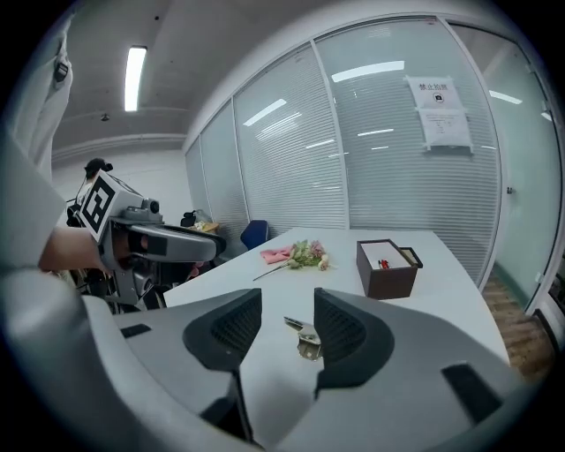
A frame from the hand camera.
Query: Looking at this photo, what's the depth of pixel (340,313)? Give it in metres. Just the number.
Result: 0.08
Query: Compute the norm of the vector from pixel (340,313) to pixel (247,209). Give it in metres. Just the number.
Result: 1.53
Query: In three-dimensional space, how far apart are pixel (371,248) and pixel (162,240)? Give it in metres. Just the number.
Result: 0.50
Query: What's the distance between pixel (194,113) and pixel (237,144)? Give it in metres. Just the number.
Result: 1.77
Query: Is pixel (247,209) nearer to the point the photo was taken from than pixel (371,248)? Write 1 for yes and 0 for no.
Result: 0
Query: Am I right that pixel (194,113) is closer to the camera than pixel (177,139), or not? Write 1 for yes and 0 for no.
Result: 1
Query: Do you think pixel (237,144) or pixel (162,240) is closer to the camera?
Result: pixel (162,240)
